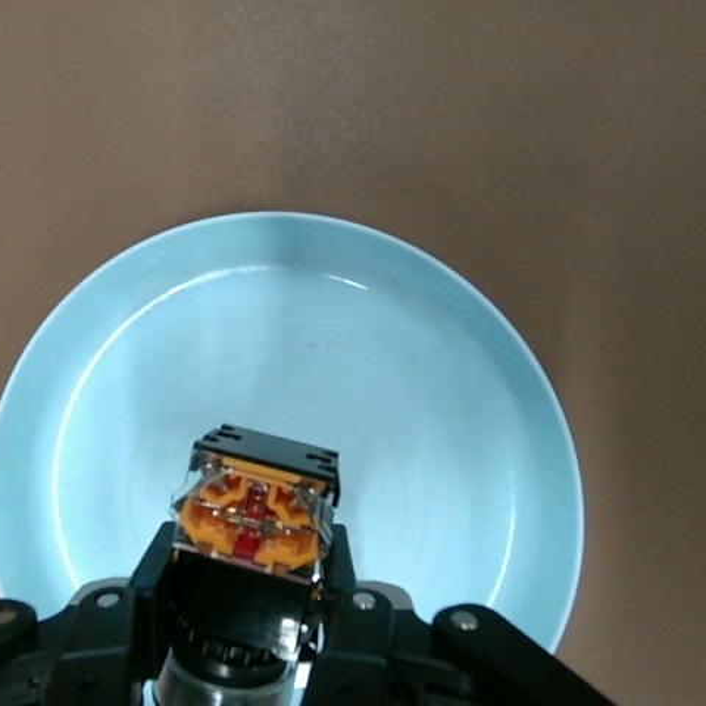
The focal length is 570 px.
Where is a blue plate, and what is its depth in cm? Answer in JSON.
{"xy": [314, 330], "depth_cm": 18.7}
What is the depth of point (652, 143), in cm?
18.0
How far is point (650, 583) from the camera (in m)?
0.183
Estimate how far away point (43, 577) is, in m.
0.194
